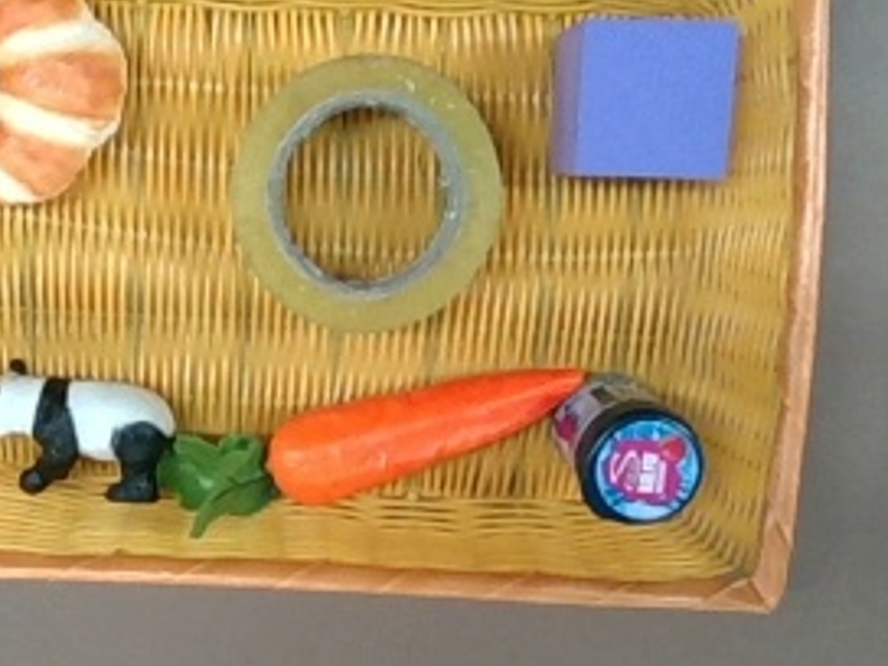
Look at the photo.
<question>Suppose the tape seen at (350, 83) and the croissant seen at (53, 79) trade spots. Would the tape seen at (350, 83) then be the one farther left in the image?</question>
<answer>yes</answer>
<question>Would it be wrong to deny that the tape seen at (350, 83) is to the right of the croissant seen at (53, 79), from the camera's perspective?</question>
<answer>yes</answer>
